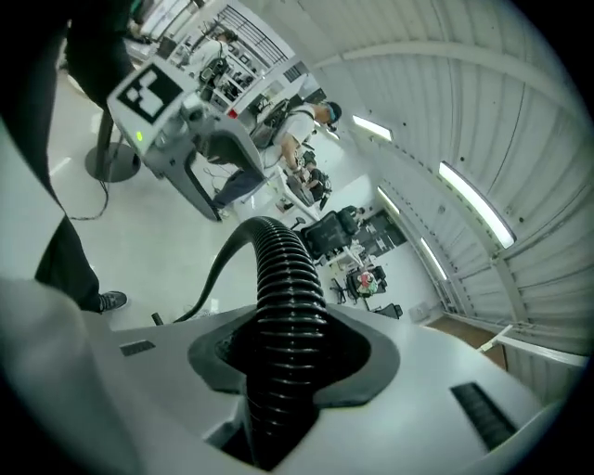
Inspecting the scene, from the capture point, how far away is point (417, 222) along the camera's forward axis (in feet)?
11.132

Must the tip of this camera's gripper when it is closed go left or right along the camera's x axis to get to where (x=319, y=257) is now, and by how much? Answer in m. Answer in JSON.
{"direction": "right", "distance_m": 0.342}

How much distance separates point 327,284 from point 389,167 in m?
3.648

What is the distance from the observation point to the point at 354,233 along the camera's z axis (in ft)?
5.907

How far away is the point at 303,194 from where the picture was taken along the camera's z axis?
5.389ft

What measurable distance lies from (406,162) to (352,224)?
2008 millimetres

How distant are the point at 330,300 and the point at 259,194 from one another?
8.437 feet

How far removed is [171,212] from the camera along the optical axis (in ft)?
3.403

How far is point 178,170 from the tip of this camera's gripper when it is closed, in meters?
0.178

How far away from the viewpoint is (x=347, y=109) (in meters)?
2.881

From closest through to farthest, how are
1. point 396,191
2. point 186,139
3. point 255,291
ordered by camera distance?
1. point 186,139
2. point 255,291
3. point 396,191

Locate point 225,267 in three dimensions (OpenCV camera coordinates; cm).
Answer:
(-68.4, 32.6, 127.0)

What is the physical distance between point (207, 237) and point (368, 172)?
15.714 feet

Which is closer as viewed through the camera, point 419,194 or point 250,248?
point 250,248

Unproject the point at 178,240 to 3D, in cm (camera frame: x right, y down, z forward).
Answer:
(-99.8, 5.5, 100.3)

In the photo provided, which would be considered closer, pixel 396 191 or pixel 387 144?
pixel 387 144

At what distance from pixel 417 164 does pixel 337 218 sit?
2096 mm

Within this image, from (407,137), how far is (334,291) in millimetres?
3552

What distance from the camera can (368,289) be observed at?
2.783 meters

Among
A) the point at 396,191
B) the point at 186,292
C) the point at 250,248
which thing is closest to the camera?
the point at 186,292

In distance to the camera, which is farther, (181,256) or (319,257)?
(319,257)

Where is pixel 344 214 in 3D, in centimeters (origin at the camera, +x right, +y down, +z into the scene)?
(67.3, -26.6, 184.4)

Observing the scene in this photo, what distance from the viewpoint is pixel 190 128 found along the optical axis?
114 millimetres

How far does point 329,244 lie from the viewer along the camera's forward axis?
1866mm

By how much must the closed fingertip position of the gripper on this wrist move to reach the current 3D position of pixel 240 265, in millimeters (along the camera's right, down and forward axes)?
(-580, 287, 1335)

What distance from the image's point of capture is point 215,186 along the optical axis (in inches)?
66.53

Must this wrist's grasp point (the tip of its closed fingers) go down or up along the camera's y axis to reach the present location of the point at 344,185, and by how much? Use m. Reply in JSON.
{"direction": "up", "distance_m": 1.709}
